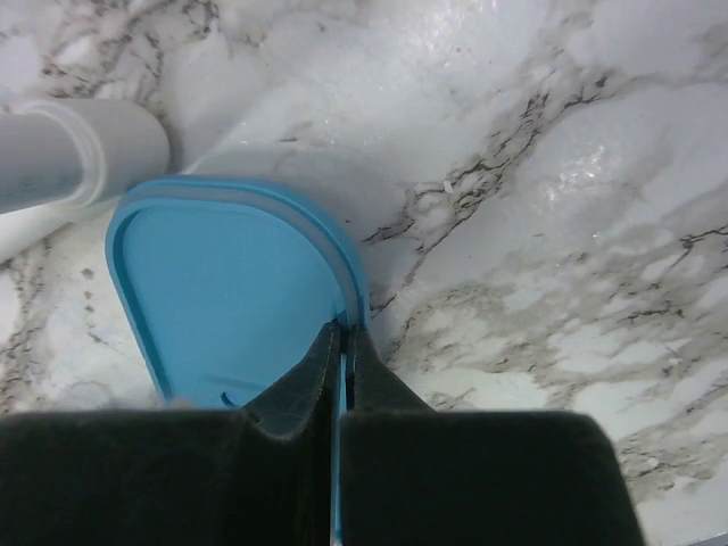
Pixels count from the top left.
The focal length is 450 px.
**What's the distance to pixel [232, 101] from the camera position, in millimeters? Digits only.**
168

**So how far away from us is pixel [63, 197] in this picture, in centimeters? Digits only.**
13.4

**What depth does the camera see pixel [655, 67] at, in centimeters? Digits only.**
14.2

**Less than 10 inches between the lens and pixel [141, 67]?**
Yes

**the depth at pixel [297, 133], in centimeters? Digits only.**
16.8

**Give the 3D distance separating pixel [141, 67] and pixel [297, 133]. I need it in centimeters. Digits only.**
6.5

